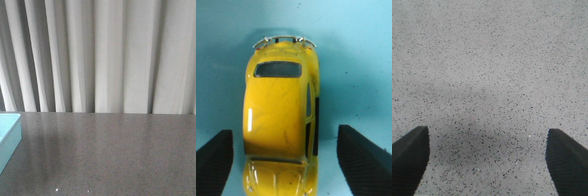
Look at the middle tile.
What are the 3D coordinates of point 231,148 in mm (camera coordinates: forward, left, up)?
(114, 35, -28)

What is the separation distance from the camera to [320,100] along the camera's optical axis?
15.0cm

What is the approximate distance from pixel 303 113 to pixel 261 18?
0.09 m

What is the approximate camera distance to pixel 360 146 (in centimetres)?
8.9

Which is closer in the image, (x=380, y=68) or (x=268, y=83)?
(x=268, y=83)

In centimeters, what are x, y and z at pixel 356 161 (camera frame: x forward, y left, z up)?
(9.4, -2.8, -2.9)

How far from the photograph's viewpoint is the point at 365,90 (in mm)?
146

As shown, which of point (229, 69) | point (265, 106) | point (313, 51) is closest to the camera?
point (265, 106)

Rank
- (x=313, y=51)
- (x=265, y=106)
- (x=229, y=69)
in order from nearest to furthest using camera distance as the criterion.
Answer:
(x=265, y=106)
(x=313, y=51)
(x=229, y=69)

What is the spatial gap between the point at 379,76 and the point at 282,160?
0.09m

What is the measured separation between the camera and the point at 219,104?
0.16m

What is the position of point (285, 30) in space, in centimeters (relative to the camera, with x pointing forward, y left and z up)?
(15.1, 0.6, 5.1)

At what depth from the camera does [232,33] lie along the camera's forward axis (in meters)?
0.16

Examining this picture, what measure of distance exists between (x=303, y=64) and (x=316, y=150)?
0.211ft

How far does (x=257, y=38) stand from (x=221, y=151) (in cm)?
9.2

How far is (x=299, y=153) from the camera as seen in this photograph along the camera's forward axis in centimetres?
10.7

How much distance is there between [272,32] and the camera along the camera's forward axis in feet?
0.50

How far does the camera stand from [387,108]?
145 mm

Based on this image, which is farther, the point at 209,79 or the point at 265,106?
the point at 209,79

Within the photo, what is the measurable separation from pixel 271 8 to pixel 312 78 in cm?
6.6

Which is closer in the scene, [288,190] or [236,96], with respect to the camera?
[288,190]

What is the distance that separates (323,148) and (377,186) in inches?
3.01

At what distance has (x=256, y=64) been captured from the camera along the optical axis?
115 mm
